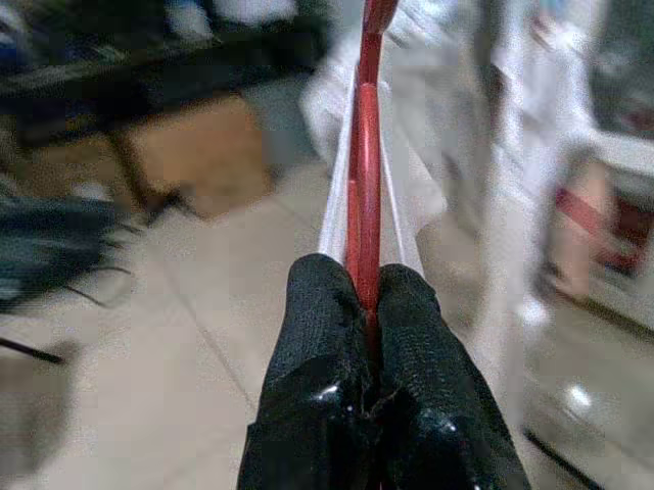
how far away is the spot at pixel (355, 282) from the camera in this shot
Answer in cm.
~9.5 cm
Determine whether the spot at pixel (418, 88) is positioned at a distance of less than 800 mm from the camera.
Yes
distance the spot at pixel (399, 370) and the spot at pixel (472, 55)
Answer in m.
~0.664 m
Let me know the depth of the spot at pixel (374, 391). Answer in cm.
~6.2 cm
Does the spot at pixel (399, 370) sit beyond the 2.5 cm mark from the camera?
Yes
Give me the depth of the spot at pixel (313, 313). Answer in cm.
~6.9 cm
